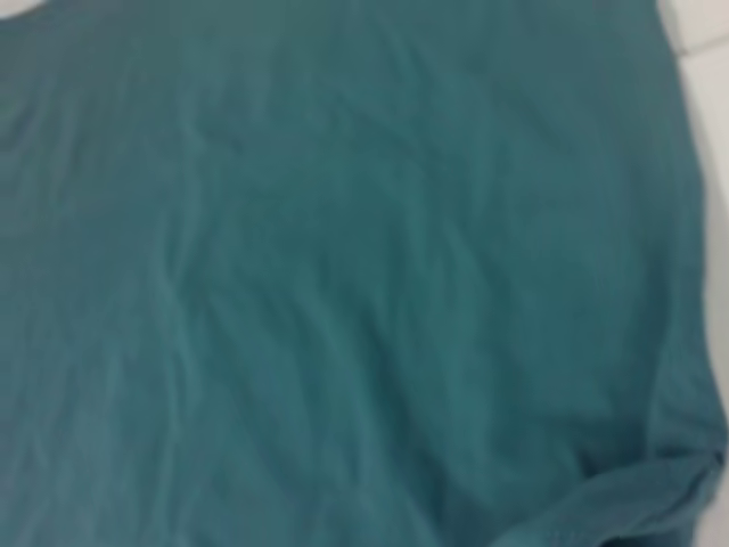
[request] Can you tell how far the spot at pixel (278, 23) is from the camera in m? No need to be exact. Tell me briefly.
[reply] Somewhere near 0.43 metres.
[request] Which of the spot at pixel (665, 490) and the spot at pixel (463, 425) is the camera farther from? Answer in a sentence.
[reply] The more distant is the spot at pixel (463, 425).
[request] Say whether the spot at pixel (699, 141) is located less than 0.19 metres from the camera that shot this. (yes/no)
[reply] No.
